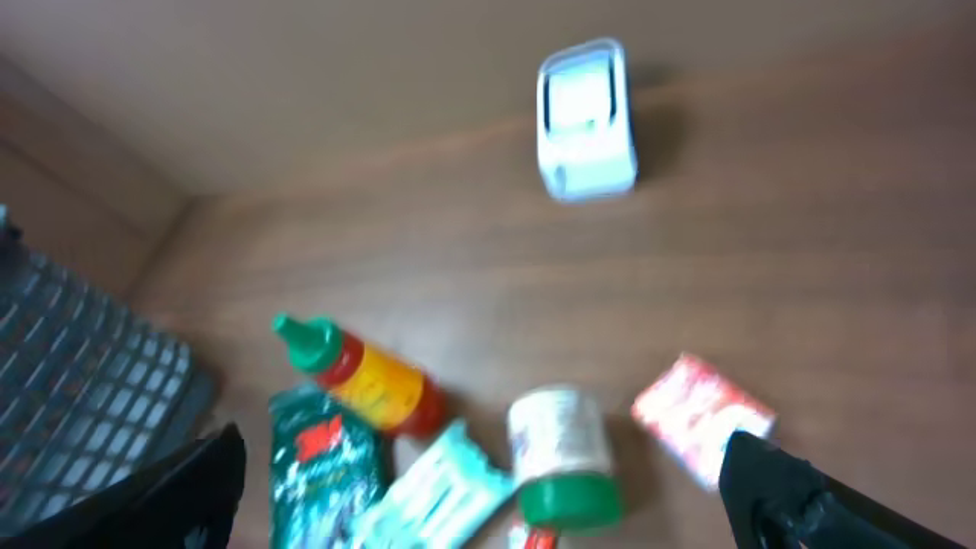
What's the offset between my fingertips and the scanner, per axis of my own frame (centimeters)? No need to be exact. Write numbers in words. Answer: nine centimetres to the right, one centimetre up, forty-two centimetres forward
